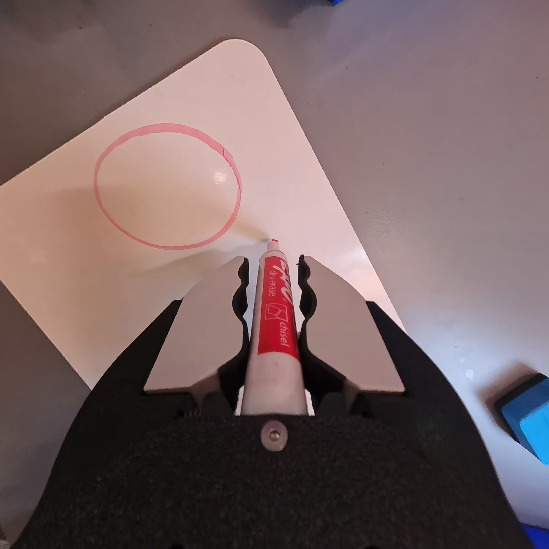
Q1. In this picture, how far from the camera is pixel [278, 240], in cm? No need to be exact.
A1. 17 cm from the camera.

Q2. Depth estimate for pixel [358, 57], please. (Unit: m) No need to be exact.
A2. Close to 0.15 m.

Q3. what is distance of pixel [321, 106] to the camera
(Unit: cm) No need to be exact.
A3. Around 15 cm.

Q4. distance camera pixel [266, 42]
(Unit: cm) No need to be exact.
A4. Around 15 cm.

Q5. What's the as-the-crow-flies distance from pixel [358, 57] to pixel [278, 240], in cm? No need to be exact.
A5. roughly 13 cm

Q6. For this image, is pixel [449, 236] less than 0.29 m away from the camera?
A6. Yep

